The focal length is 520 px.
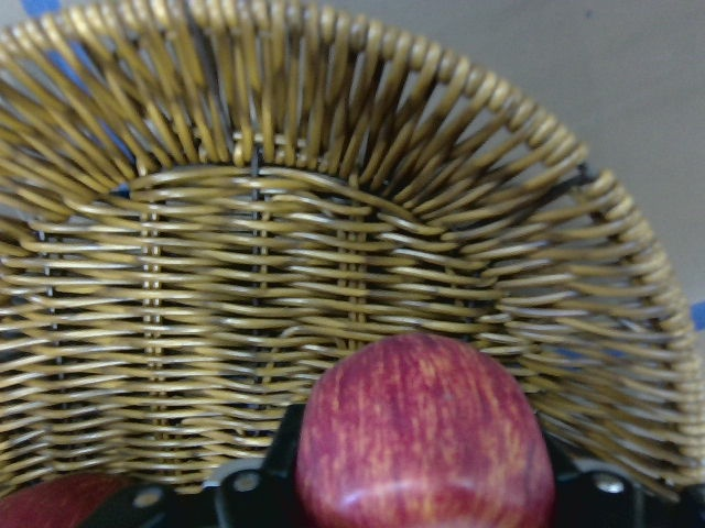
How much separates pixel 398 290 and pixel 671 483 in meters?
0.094

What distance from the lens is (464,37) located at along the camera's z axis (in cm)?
14.5

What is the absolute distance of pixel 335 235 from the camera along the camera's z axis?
0.523 ft

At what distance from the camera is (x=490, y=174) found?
0.132m

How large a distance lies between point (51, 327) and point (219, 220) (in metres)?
0.068

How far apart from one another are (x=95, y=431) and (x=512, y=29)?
18.5cm

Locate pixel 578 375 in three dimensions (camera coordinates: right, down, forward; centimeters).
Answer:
(6.5, 3.4, 15.5)

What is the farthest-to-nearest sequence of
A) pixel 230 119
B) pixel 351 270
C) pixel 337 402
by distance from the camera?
1. pixel 351 270
2. pixel 230 119
3. pixel 337 402

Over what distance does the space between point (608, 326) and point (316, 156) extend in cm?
9.5

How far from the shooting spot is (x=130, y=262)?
0.524 ft

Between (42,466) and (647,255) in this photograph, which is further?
(42,466)

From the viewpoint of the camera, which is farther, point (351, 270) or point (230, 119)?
point (351, 270)

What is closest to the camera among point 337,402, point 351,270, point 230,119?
point 337,402

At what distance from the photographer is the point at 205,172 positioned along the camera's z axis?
152 millimetres

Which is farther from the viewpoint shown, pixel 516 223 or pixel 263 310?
pixel 263 310

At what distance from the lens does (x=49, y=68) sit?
4.50 inches

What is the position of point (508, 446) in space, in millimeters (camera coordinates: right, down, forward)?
(30, 38, 107)

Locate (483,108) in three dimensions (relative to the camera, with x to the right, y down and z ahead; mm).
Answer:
(27, -35, 114)

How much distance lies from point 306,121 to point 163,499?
96mm

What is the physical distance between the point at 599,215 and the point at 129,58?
0.115 metres

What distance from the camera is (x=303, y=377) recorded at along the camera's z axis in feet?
0.564

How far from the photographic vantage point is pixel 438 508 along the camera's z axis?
0.098 meters

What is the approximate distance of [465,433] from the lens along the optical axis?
0.106 metres
